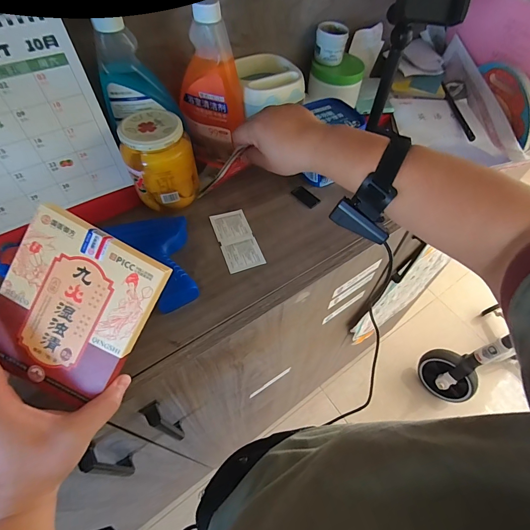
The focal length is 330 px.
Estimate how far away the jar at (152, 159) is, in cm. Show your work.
Edge pixels: (140, 110), (180, 209)
True span: about 13.6 cm
Span in pixels = sqrt((180 - 140)^2 + (209 - 110)^2) = 107 px
Depth = focal length * true span / span in pixels = 330 * 13.6 / 107 = 41.9 cm
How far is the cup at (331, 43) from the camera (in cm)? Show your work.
Edge pixels: (331, 21), (331, 66)
True span: about 7.5 cm
Span in pixels = 66 - 21 = 45 px
Depth = focal length * true span / span in pixels = 330 * 7.5 / 45 = 55.0 cm
